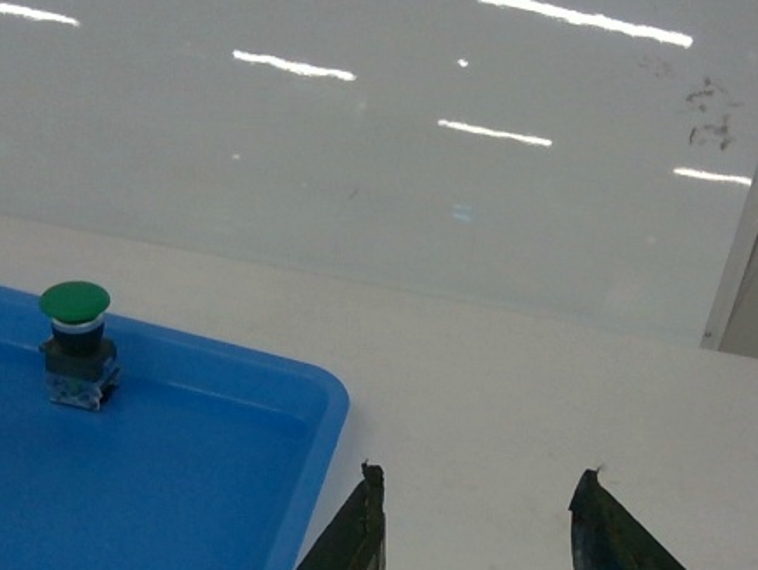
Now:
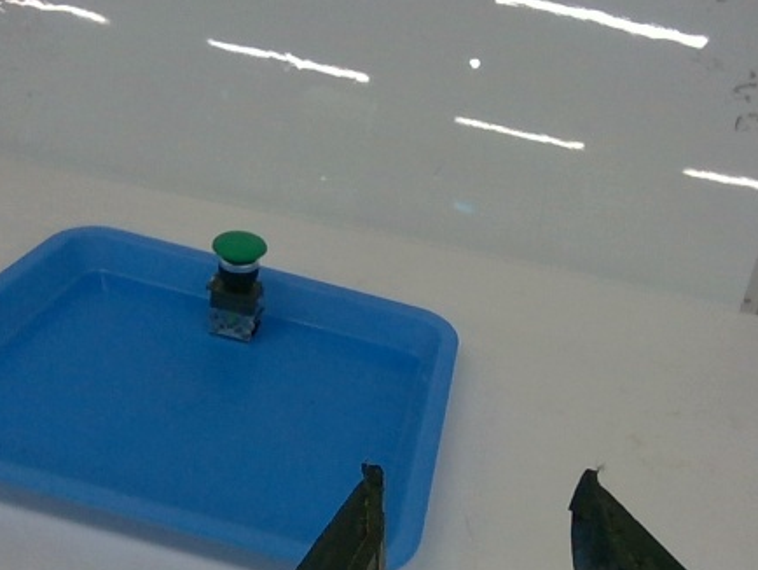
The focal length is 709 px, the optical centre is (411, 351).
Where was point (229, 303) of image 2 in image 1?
[69, 368]
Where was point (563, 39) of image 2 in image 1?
[490, 43]
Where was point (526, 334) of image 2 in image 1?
[444, 386]
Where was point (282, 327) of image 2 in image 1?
[141, 391]
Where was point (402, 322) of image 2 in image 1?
[286, 381]
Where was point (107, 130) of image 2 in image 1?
out of view
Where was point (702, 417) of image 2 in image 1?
[645, 484]
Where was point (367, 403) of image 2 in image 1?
[232, 485]
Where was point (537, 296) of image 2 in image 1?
[464, 336]
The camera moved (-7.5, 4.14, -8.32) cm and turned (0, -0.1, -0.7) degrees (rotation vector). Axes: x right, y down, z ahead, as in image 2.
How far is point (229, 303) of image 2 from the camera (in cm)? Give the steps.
Match in image 1: (69, 368)
Lens distortion: small
With the camera's turn undone = (69, 368) rotated by (0, 0.1, 0.7) degrees = (70, 364)
Disparity in x = 70 - 229 = -159 px
Pixels from centre = 70 - 411 = -341 px
Depth = (focal length * move right - pixels from centre * move ahead) / disparity = (709 * (-7.5) - (-341) * (-8.32)) / (-159) = (-5317.5 - 2837.12) / (-159) = -8154.62 / (-159) = 51.3 cm
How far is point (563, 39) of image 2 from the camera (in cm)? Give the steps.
Match in image 1: (490, 43)
Lens distortion: small
With the camera's turn undone = (490, 43) rotated by (0, 0.1, 0.7) degrees = (495, 44)
Disparity in x = 495 - 563 = -68 px
Pixels from centre = 495 - 411 = 84 px
Depth = (focal length * move right - pixels from centre * move ahead) / disparity = (709 * (-7.5) - 84 * (-8.32)) / (-68) = (-5317.5 - (-698.88)) / (-68) = -4618.62 / (-68) = 67.9 cm
